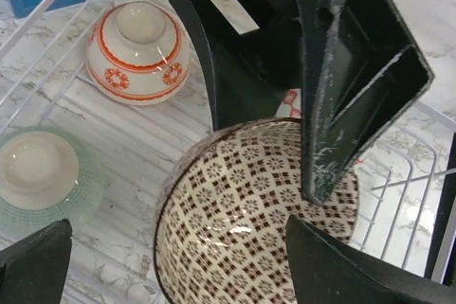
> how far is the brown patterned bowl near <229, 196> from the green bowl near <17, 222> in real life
approximately 19.3 cm
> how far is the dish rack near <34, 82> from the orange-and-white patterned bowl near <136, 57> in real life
approximately 12.8 cm
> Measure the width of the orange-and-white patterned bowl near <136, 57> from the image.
approximately 10.2 cm
